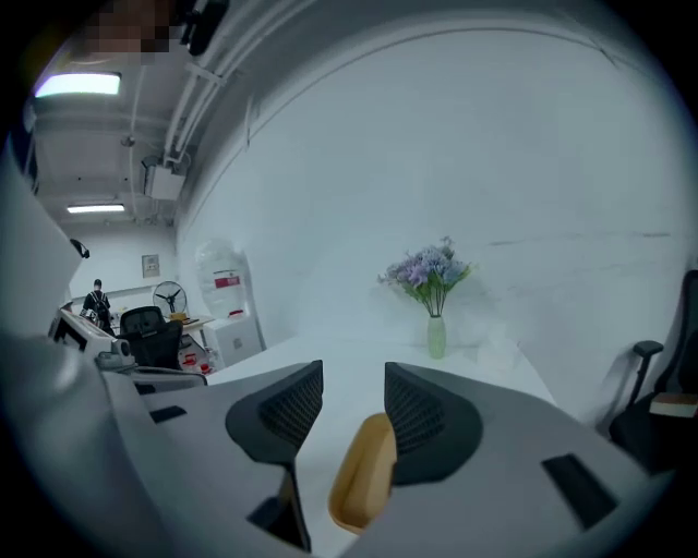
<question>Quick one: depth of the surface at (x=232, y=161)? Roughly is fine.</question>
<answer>approximately 113 cm</answer>
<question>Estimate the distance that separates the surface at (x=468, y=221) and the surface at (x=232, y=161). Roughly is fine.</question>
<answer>approximately 186 cm</answer>
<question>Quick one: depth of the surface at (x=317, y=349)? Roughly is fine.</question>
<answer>approximately 63 cm</answer>
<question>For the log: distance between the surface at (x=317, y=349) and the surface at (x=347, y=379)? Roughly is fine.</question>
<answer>approximately 25 cm</answer>
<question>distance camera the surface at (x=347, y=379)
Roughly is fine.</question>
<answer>approximately 41 cm</answer>
